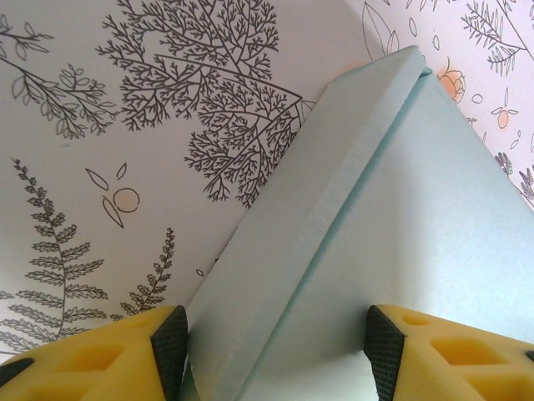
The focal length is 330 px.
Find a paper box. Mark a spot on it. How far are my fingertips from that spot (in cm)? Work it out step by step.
Where the fingertips would meet: at (276, 320), depth ≈ 9.4 cm
Paper box: at (388, 206), depth ≈ 8.8 cm
Forward = object depth − fingertip depth = 8.8 − 9.4 = -0.6 cm
Right of the fingertips ≈ 3.0 cm
Down from the fingertips ≈ -3.3 cm
Total distance = √(forward² + right² + down²) = √((-0.6)² + 3.0² + (-3.3)²) = 4.5 cm
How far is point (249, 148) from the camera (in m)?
0.111
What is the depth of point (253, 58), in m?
0.106
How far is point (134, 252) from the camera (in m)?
0.099
